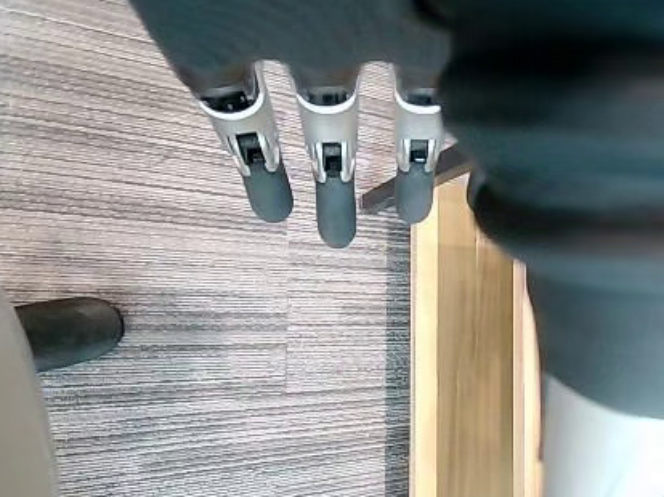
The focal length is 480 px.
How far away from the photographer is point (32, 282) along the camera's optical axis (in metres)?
0.471

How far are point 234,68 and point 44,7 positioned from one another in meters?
0.528

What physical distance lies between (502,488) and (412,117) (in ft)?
1.809

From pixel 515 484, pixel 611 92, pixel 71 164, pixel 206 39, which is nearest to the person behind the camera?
pixel 611 92

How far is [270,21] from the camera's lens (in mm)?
74

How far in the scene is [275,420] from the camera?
1.794ft

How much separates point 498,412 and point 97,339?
44.6cm

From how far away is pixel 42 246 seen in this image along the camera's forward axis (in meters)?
0.479

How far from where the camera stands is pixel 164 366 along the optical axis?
1.662ft

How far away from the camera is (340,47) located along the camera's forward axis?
76 mm

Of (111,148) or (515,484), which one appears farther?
(111,148)

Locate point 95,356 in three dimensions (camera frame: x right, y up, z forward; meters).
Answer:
(-0.227, -0.105, 0.468)

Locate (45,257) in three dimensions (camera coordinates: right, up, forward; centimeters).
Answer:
(-27.2, -1.1, 47.8)

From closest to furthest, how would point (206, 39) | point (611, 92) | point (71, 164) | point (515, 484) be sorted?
point (611, 92) < point (206, 39) < point (515, 484) < point (71, 164)

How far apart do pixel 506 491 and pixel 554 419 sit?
0.572 metres

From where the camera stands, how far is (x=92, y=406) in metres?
0.476

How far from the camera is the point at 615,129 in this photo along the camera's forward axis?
0.161 ft

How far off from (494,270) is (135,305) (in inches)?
15.77

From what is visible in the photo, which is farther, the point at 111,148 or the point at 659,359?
the point at 111,148

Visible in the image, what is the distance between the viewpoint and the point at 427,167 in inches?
6.33

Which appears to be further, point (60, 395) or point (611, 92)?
point (60, 395)

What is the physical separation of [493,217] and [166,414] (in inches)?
20.10

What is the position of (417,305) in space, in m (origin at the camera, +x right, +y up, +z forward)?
(0.097, -0.065, 0.537)
